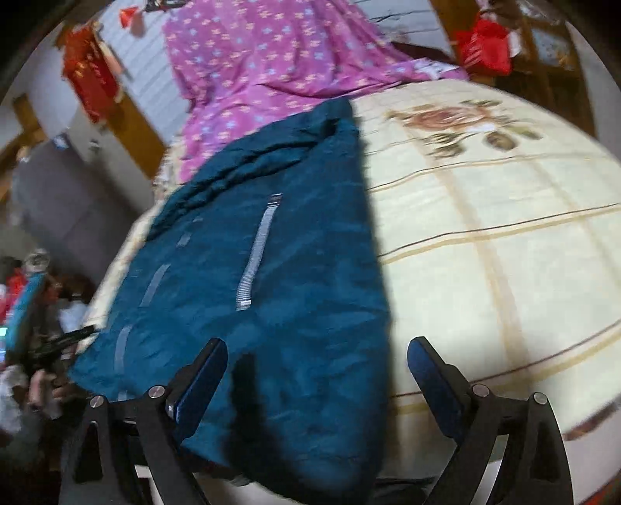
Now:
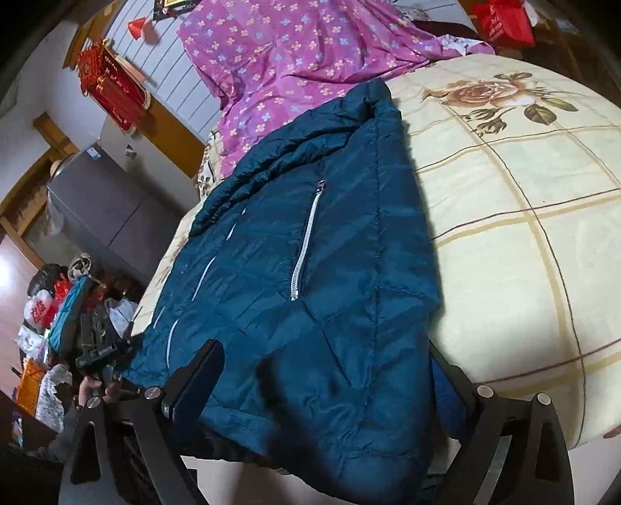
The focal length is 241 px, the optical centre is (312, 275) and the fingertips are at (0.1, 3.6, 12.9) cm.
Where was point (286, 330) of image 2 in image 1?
[235, 338]
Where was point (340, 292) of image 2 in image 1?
[290, 304]
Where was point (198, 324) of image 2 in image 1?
[149, 330]
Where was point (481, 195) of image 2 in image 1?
[432, 215]
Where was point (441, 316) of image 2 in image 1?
[389, 329]
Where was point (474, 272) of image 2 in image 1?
[421, 288]
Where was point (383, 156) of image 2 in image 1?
[337, 173]
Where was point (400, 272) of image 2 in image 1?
[348, 286]
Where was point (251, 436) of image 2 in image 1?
[205, 444]
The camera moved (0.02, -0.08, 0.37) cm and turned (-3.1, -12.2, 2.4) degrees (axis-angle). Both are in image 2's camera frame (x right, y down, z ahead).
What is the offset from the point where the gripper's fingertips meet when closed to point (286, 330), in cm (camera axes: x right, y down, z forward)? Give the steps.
Same point in image 1: (235, 338)
Lens distortion: small
Without the rotation = (235, 338) rotated by (3.1, 12.2, -2.4) degrees = (292, 324)
Parallax in x = 292 - 286 = 6 px, too small to triangulate
Depth ≈ 13.9 cm
Right of the camera = (x - centre x) · depth / focal length = (286 - 312) · 13.9 / 241 = -1.5 cm
Down from the camera = (y - centre y) · depth / focal length = (330 - 275) · 13.9 / 241 = 3.2 cm
Offset = (right, down, depth) - fingertips = (-1.5, 3.2, 13.9) - (0.1, 3.6, 12.9) = (-1.6, -0.4, 1.0) cm
Between the fingers? maybe
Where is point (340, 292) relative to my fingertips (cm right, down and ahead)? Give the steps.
Same point in image 1: (290, 304)
Lens distortion: small
Without the rotation = (290, 304) rotated by (3.1, 12.2, -2.4) degrees = (342, 291)
Parallax in x = 342 - 340 = 2 px, too small to triangulate
Depth ≈ 13.3 cm
Right of the camera = (x - centre x) · depth / focal length = (340 - 312) · 13.3 / 241 = 1.5 cm
Down from the camera = (y - centre y) · depth / focal length = (292 - 275) · 13.3 / 241 = 0.9 cm
Offset = (right, down, depth) - fingertips = (1.5, 0.9, 13.3) - (0.1, 3.6, 12.9) = (1.4, -2.7, 0.4) cm
Between the fingers? no
